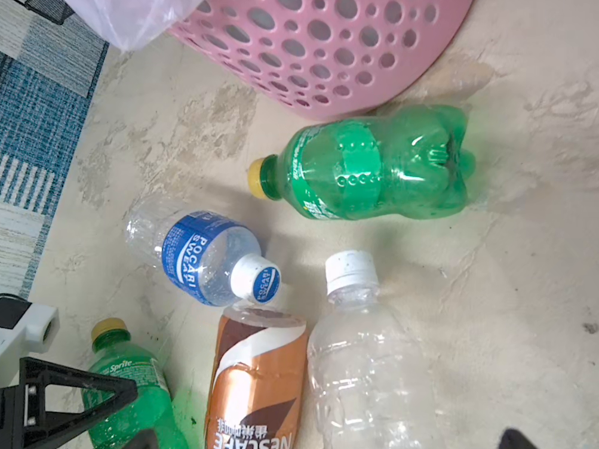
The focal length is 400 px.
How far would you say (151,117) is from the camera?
0.54 meters

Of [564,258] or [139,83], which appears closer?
[564,258]

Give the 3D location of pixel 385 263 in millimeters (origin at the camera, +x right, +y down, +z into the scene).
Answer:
(58, 24, 262)

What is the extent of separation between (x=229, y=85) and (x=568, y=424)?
0.40m

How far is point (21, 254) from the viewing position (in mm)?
688

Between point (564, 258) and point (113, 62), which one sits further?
point (113, 62)

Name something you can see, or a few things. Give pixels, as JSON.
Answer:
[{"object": "plain clear bottle", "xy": [381, 434]}]

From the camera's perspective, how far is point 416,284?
0.800 ft

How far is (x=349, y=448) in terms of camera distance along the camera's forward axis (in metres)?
0.18

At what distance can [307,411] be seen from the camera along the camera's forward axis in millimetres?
270

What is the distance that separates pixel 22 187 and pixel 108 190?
0.23m

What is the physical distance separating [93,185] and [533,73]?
0.56m

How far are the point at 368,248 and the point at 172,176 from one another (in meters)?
0.27

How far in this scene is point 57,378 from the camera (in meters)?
0.30

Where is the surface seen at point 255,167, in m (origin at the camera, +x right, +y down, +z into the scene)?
(-0.031, -0.039, 0.303)

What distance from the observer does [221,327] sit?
25.2cm

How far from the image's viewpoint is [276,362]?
237 millimetres

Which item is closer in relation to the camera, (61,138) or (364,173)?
(364,173)
